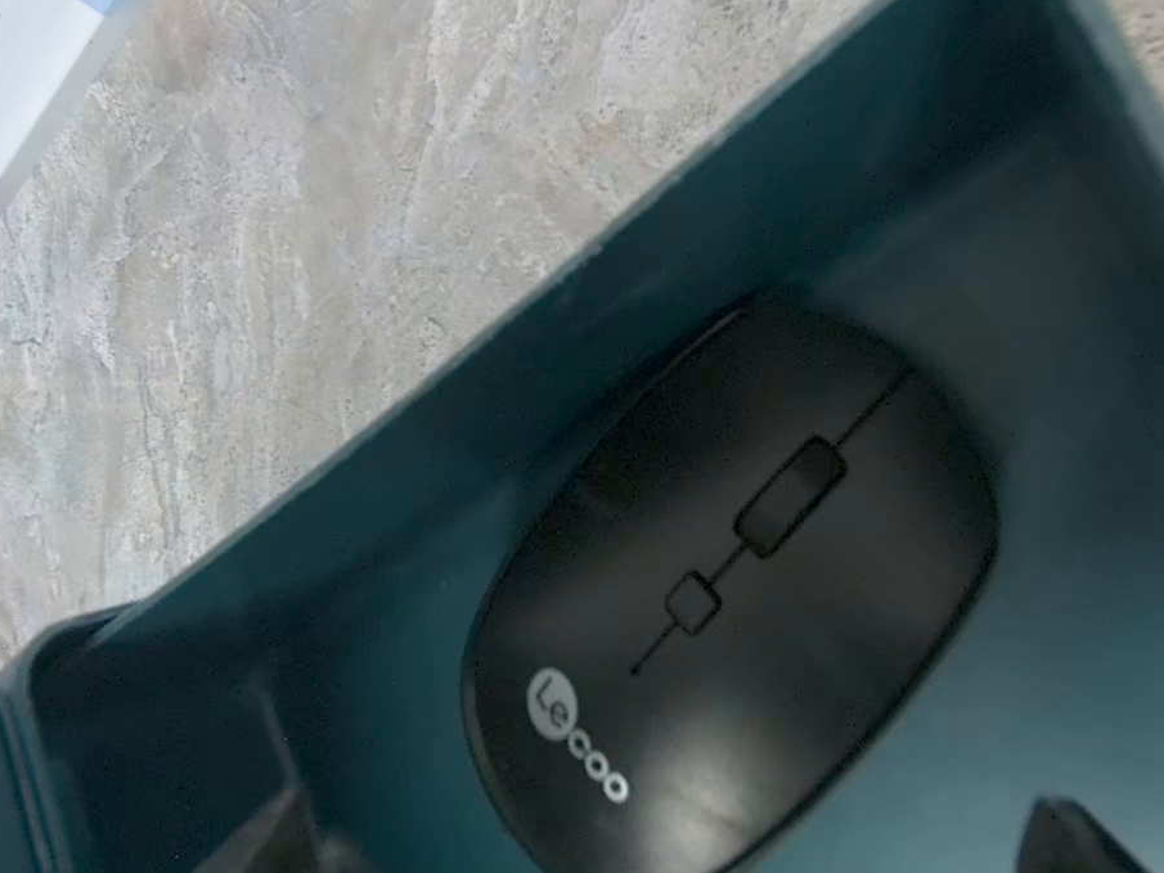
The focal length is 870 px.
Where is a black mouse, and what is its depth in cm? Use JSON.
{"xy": [729, 595], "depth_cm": 12.9}
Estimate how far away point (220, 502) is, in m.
0.348
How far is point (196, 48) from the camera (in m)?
0.350
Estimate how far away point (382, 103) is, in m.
0.299
